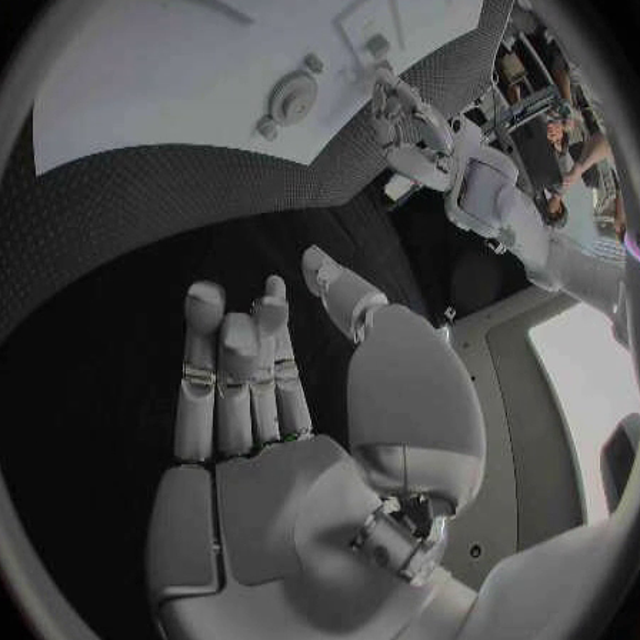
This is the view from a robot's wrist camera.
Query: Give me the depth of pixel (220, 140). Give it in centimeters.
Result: 16.3 centimetres
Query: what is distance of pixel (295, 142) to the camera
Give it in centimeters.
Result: 25.3 centimetres
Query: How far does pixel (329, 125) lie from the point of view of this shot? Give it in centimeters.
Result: 25.7 centimetres
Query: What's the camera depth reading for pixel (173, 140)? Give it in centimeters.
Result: 11.9 centimetres
